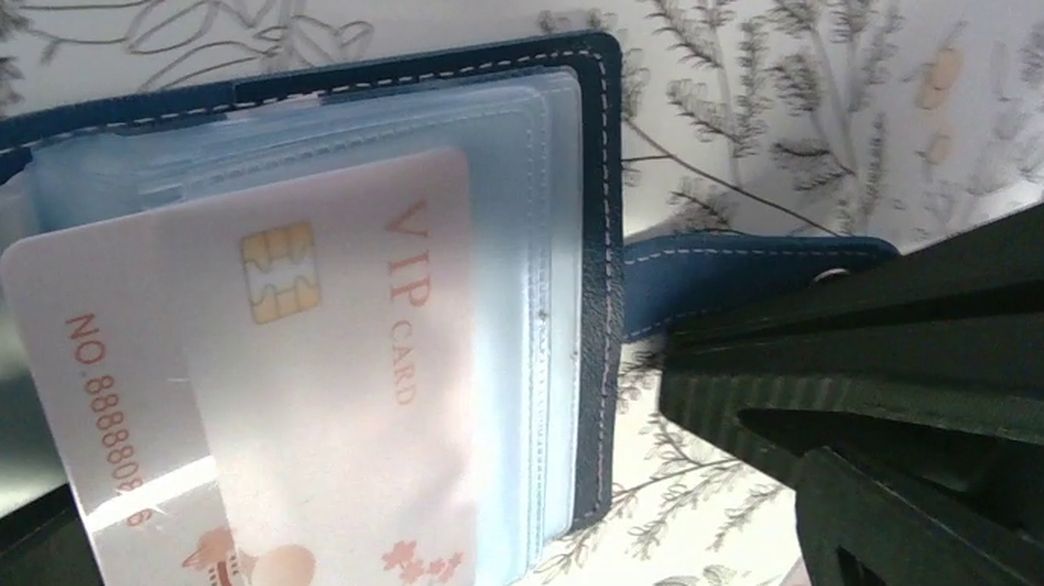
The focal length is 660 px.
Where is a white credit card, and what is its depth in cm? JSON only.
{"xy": [243, 319], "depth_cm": 7.7}
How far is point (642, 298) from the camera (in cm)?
12.6
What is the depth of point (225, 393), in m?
0.079
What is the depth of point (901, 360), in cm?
10.6
